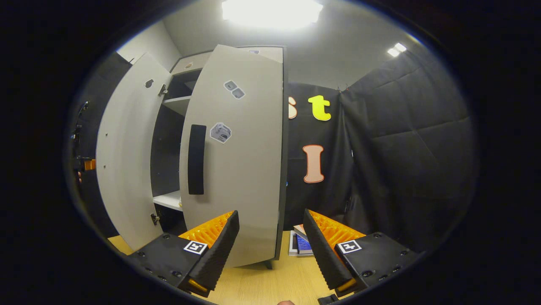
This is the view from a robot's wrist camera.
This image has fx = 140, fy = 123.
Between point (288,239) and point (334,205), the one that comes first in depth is point (288,239).
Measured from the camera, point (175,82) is 40.2 cm away.
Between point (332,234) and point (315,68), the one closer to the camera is point (332,234).
